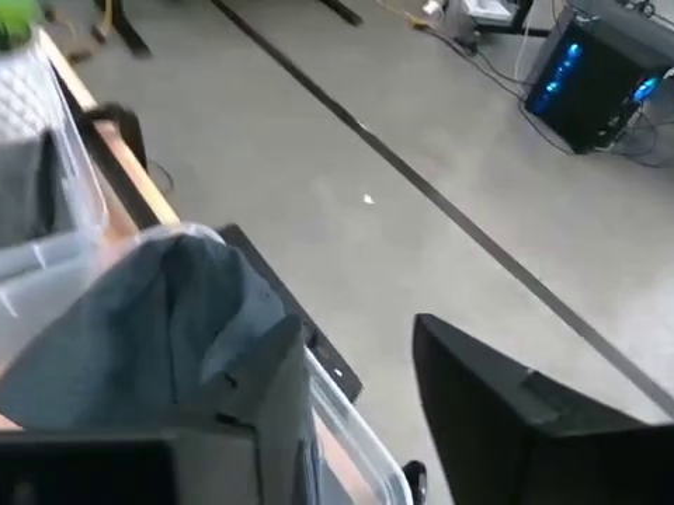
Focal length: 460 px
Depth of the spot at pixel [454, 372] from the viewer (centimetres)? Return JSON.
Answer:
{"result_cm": 8.0}
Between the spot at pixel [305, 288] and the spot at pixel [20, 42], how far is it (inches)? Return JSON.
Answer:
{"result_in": 44.6}
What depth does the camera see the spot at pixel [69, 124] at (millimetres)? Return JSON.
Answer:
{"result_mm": 380}
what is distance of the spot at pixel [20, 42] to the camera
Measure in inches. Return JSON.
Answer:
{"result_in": 18.2}
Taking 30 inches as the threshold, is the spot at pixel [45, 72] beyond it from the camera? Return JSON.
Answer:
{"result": false}
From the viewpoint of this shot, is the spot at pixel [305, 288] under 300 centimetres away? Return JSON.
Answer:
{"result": true}
